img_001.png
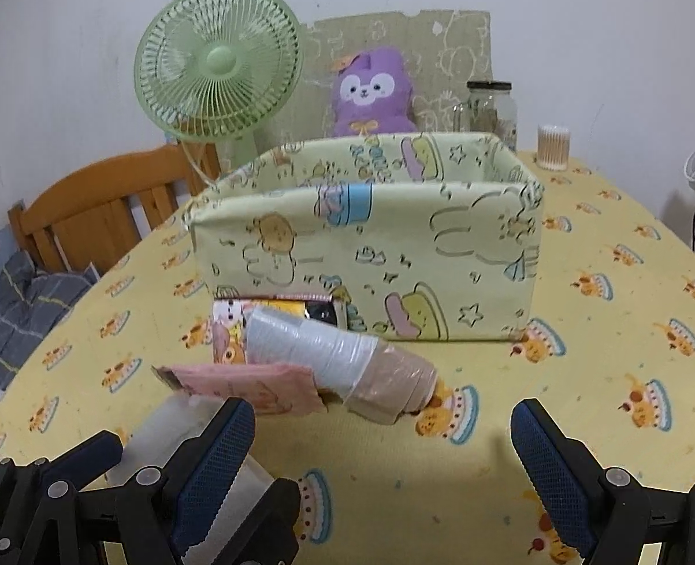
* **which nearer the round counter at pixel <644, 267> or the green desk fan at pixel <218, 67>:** the round counter
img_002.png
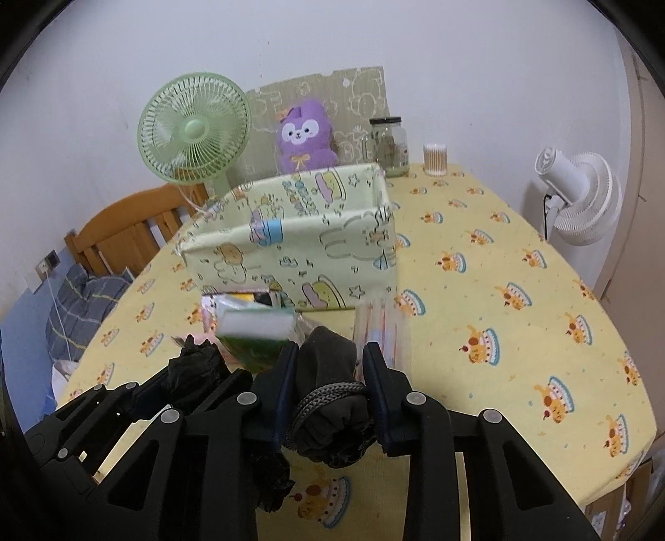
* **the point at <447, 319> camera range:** 21cm
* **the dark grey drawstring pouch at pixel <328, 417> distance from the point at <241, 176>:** 73cm
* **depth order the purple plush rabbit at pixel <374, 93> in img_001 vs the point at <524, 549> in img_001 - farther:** the purple plush rabbit at pixel <374, 93> in img_001
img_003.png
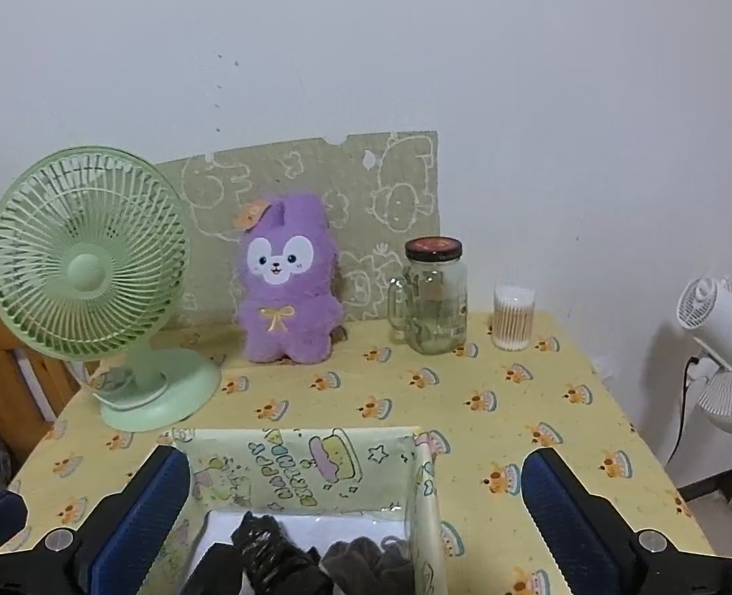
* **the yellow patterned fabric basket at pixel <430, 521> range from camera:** 20cm
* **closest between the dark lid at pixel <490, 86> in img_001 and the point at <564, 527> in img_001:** the point at <564, 527> in img_001
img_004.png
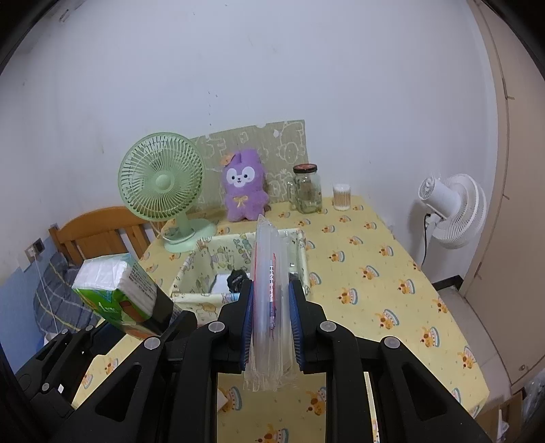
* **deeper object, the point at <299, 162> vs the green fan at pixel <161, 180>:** the point at <299, 162>
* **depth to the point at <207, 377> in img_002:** 12cm
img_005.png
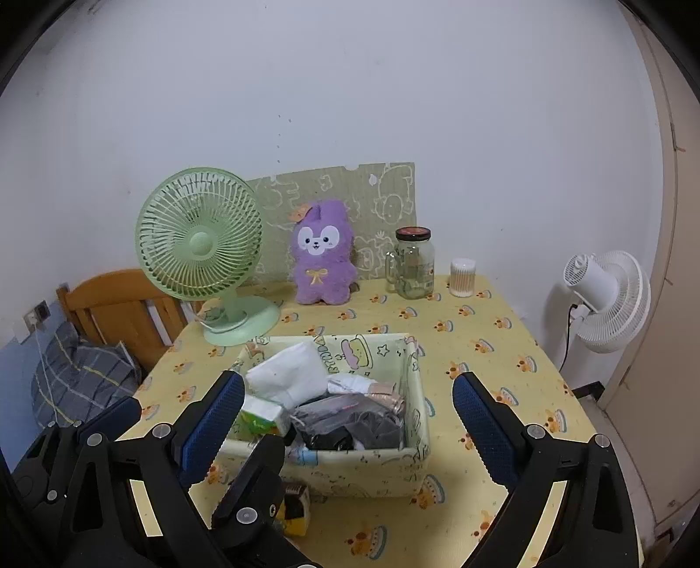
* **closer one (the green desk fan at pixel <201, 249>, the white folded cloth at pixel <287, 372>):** the white folded cloth
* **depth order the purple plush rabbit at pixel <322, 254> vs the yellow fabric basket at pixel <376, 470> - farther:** the purple plush rabbit
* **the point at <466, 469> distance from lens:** 22cm
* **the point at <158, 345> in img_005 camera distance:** 78cm
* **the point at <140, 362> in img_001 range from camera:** 24cm
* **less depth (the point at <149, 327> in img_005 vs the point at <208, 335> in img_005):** the point at <208, 335> in img_005
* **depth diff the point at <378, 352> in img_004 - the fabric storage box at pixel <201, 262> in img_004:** -31cm
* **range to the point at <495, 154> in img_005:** 51cm
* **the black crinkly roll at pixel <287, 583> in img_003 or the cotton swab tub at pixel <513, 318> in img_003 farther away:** the cotton swab tub
